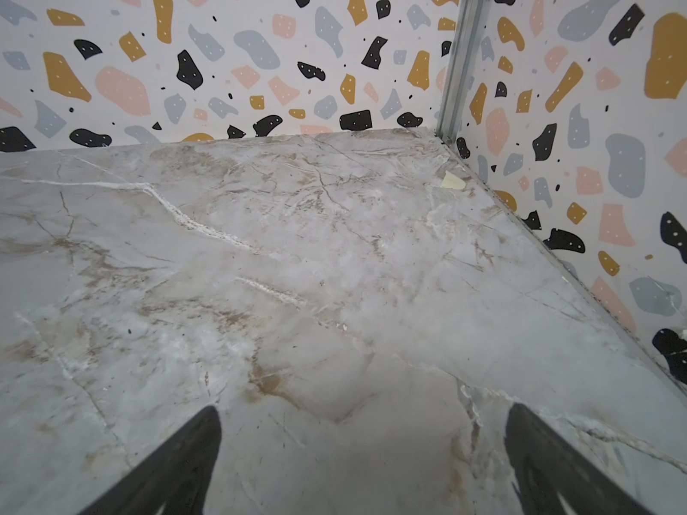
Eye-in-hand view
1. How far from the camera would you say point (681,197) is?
22.0 cm.
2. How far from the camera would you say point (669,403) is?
18.0 cm.
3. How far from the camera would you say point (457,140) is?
51.5 cm.
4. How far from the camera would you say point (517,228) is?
30.5 cm.
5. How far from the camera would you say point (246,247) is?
28.8 cm.
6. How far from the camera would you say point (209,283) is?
25.7 cm.
